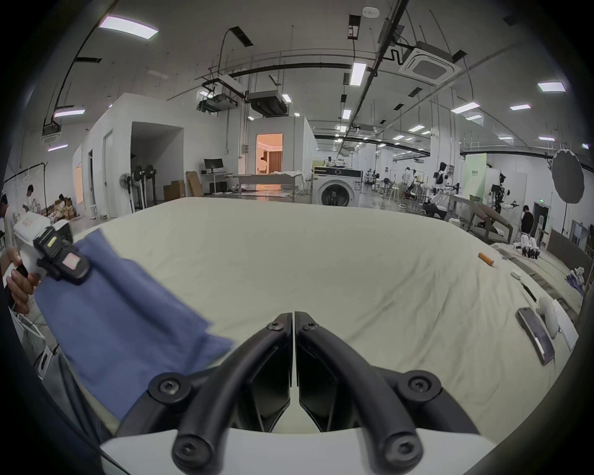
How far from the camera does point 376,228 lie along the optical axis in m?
0.643

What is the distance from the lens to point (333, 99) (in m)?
6.771

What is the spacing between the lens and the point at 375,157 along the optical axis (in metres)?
7.029

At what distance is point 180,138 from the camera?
4.189 m

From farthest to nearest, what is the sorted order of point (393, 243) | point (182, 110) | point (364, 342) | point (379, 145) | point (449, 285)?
point (379, 145) > point (182, 110) > point (393, 243) > point (449, 285) > point (364, 342)

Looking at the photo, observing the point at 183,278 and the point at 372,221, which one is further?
the point at 372,221

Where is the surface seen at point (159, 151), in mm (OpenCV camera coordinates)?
(-4796, -3004, 4364)

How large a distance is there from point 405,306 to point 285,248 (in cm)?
31.0

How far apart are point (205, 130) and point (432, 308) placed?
282.68 inches

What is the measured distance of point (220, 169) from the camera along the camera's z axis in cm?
596.5

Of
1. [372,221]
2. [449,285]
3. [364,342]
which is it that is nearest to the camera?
[364,342]

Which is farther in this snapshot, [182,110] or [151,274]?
[182,110]

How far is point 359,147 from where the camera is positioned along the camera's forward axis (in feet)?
23.137

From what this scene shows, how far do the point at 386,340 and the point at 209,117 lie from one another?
7.478 meters

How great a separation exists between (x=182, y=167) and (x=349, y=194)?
523.8 centimetres

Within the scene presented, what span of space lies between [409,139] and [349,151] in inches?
132.76

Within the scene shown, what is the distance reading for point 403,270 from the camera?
1.158ft

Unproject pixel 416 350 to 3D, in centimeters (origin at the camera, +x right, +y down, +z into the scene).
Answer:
(15.9, 15.0, 16.6)

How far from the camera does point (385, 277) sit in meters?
0.332

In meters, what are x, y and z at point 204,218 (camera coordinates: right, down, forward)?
(-0.400, -0.083, 0.689)

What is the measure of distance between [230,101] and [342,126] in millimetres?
5425

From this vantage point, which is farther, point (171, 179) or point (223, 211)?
point (171, 179)

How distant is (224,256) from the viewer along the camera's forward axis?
0.397 m
